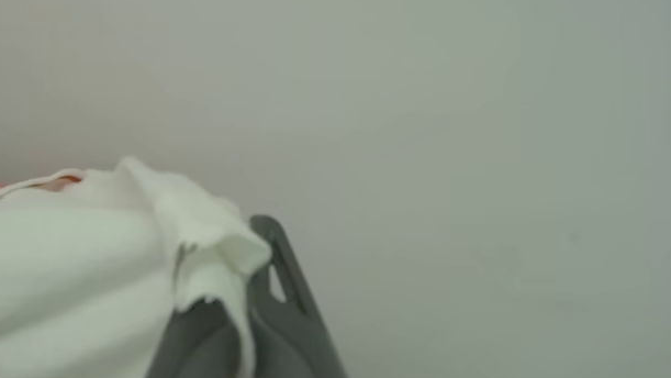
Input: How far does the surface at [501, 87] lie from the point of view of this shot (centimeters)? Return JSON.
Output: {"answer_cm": 27.0}
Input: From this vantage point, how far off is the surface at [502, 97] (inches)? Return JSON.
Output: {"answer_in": 10.7}
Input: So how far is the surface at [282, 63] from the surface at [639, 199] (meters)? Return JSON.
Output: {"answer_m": 0.196}
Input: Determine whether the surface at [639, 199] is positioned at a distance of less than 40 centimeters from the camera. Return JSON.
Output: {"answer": true}
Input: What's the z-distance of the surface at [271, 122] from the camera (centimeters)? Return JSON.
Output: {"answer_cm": 28.2}
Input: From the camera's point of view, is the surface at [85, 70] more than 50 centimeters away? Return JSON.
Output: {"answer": false}
